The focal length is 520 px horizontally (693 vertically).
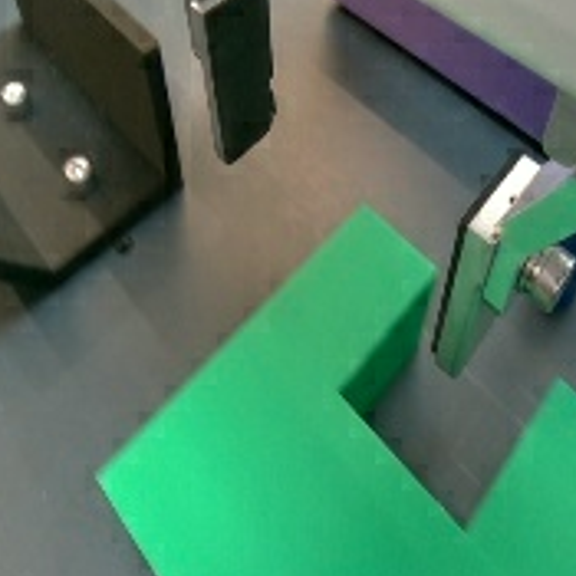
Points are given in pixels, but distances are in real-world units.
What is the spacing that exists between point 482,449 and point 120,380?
0.389 ft

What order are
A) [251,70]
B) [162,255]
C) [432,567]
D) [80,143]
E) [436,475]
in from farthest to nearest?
[80,143], [162,255], [251,70], [436,475], [432,567]

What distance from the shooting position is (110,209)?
7.85 inches

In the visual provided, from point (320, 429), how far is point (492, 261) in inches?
2.02

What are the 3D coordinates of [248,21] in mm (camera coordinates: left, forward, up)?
(12, 166, 63)

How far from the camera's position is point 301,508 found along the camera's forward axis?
0.391 feet

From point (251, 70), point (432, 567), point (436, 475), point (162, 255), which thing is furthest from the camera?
point (162, 255)

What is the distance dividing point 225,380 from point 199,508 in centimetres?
2.7

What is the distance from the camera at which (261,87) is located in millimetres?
181

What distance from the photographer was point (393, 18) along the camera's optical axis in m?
0.25

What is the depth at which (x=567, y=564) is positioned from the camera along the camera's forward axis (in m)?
0.11

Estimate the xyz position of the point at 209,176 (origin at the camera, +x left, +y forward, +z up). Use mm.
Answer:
(32, 217, 34)

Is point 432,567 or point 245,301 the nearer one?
point 432,567

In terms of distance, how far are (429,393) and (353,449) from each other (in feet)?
0.17

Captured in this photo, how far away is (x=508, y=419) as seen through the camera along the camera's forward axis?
0.16 m

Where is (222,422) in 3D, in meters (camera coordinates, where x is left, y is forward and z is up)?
(0.017, 0.130, -0.026)

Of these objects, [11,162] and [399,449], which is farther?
[11,162]

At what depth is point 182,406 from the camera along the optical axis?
133 millimetres

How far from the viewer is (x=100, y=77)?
0.21 metres

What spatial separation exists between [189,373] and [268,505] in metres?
0.06

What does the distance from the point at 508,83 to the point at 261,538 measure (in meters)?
0.18

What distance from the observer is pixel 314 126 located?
0.760 ft
